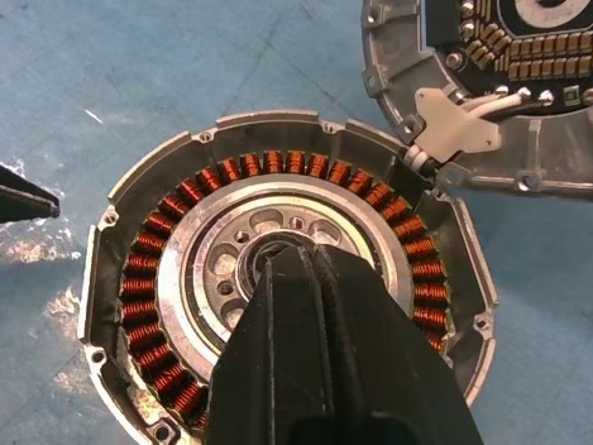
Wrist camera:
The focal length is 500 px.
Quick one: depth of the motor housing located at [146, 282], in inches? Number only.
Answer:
4.6
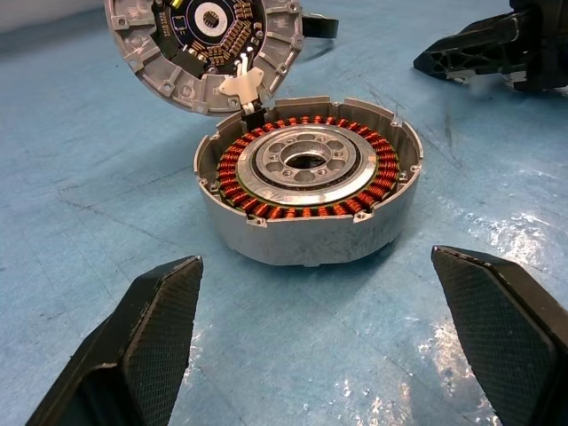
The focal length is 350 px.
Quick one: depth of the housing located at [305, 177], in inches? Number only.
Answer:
5.7
